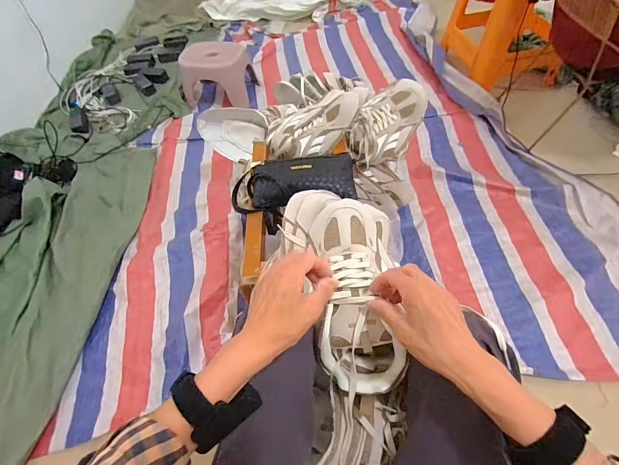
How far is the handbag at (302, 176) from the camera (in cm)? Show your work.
Endpoints: (231, 193), (353, 176)
True size ≈ 25.5 cm
Apparent size = √((353 − 231)² + (193 − 176)²) = 123 px
Focal length ≈ 320 px
Depth = focal length × true size ÷ apparent size = 320 × 25.5 ÷ 123 = 66.3 cm
